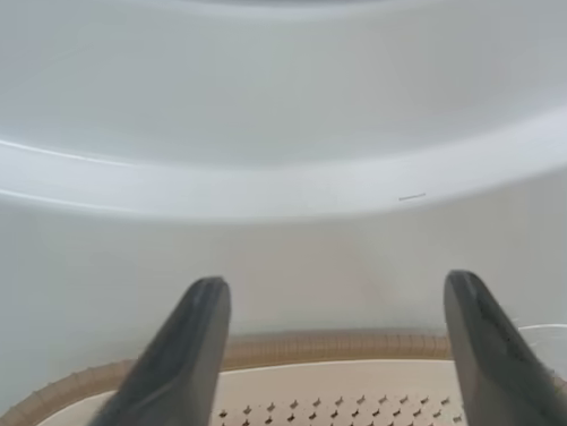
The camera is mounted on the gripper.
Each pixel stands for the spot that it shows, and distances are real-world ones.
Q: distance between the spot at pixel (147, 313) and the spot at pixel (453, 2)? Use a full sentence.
The spot at pixel (453, 2) lies at a distance from the spot at pixel (147, 313) of about 7.5 inches.
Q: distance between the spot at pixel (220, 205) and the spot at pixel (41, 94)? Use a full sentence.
The spot at pixel (41, 94) lies at a distance from the spot at pixel (220, 205) of about 2.8 inches.
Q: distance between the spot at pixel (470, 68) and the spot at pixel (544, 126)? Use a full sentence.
The spot at pixel (544, 126) lies at a distance from the spot at pixel (470, 68) of about 1.5 inches.
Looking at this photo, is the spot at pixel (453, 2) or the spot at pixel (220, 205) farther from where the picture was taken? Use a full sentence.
When the spot at pixel (453, 2) and the spot at pixel (220, 205) are compared by camera distance, the farther is the spot at pixel (220, 205).
